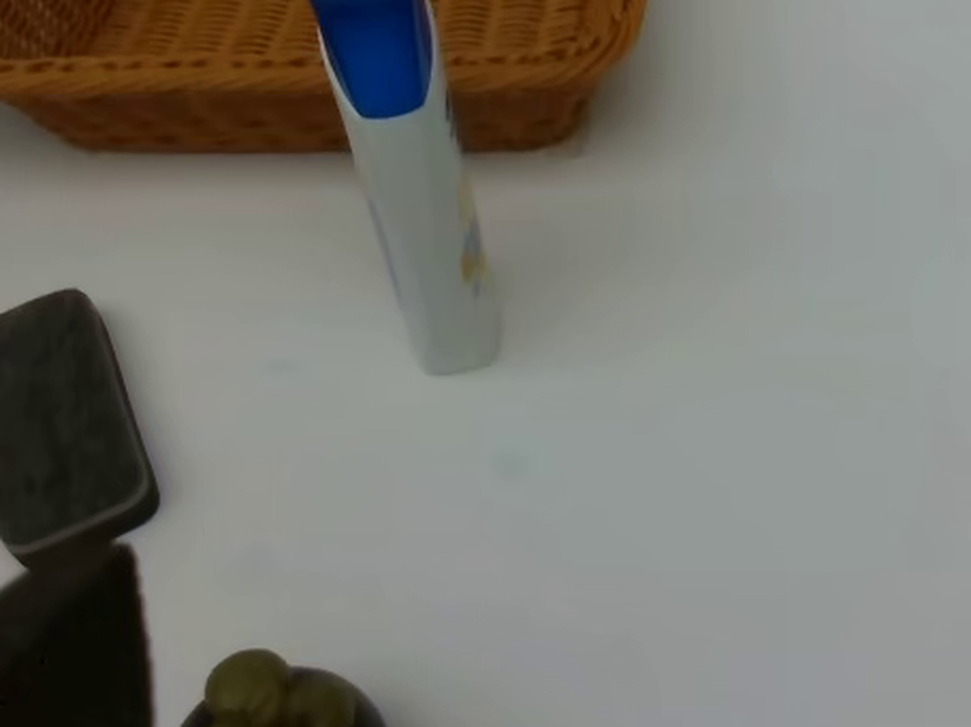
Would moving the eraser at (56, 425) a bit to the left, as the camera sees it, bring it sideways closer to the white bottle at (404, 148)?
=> no
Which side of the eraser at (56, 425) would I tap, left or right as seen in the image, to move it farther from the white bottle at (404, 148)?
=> right
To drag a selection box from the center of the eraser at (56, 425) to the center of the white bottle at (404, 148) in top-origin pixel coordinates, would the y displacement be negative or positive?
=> negative
